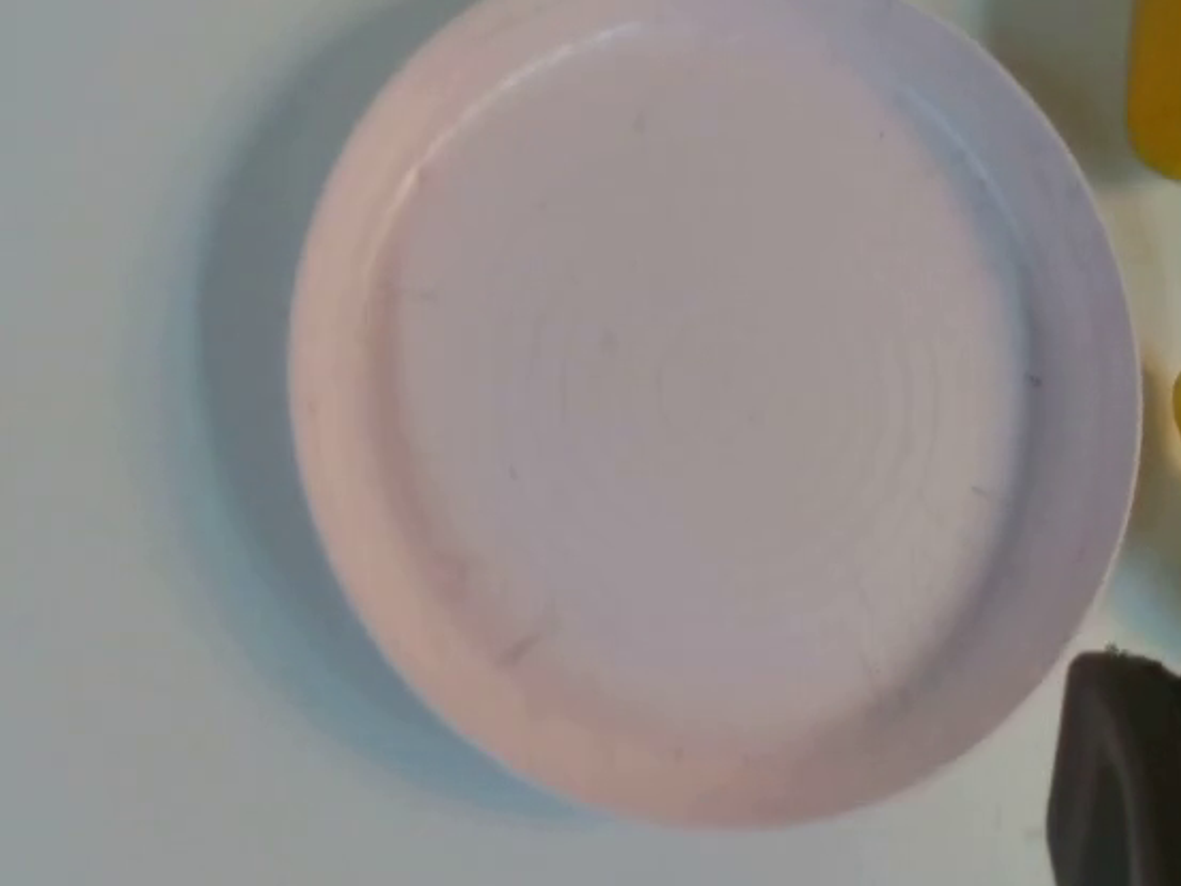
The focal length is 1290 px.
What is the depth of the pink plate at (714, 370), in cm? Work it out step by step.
Physical size: about 20.2 cm
Edge pixels: (291, 387), (1137, 387)
Size in the image = 1137 - 291 = 846 px
Depth = focal length * physical size / size in the image = 1290 * 20.2 / 846 = 30.8 cm
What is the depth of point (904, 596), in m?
0.30
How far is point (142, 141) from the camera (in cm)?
28.1
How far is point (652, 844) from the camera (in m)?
0.28
